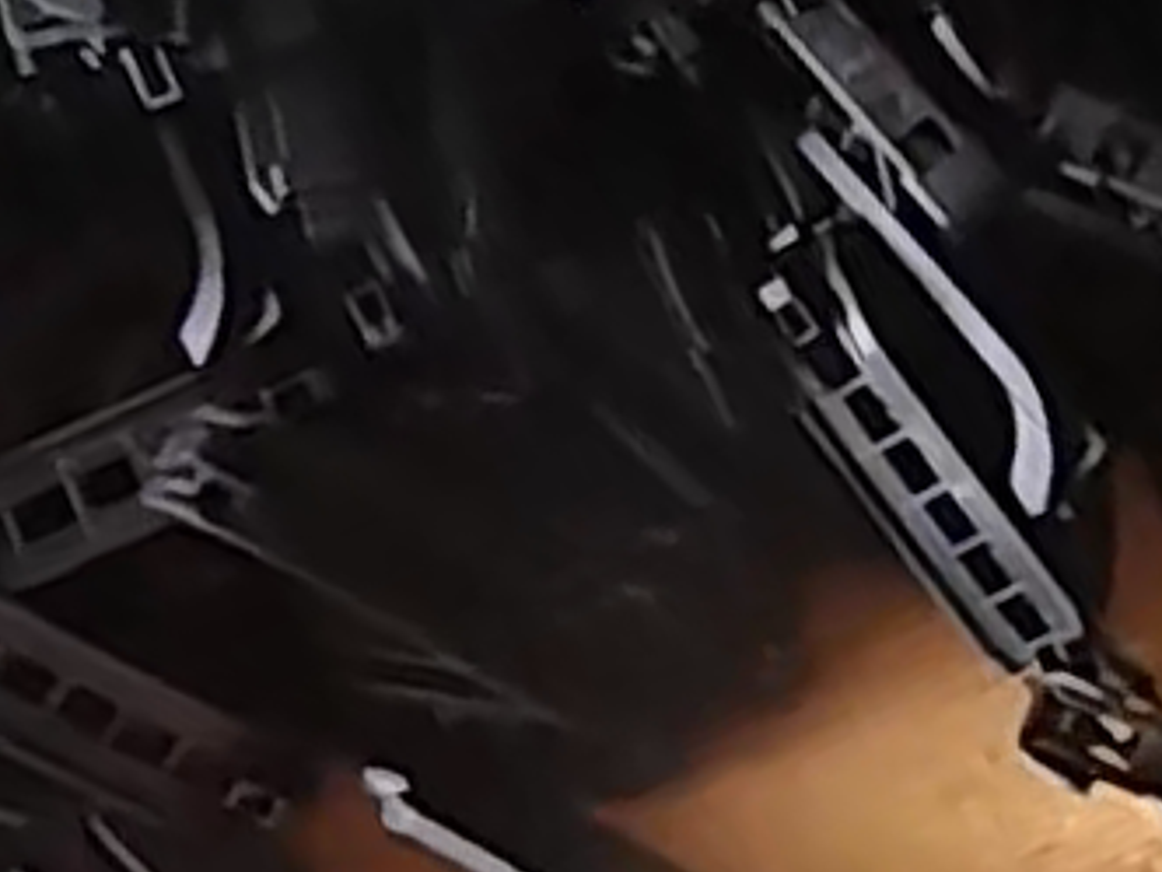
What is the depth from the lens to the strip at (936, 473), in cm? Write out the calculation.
Opposite edges: (776, 261), (1061, 671)
Actual size parallel to the image plane ≈ 7.2 cm
Apparent size = √((1061 − 776)² + (671 − 261)²) = 499 px
Focal length ≈ 2170 px
Depth = focal length × actual size ÷ apparent size = 2170 × 7.2 ÷ 499 = 31.3 cm
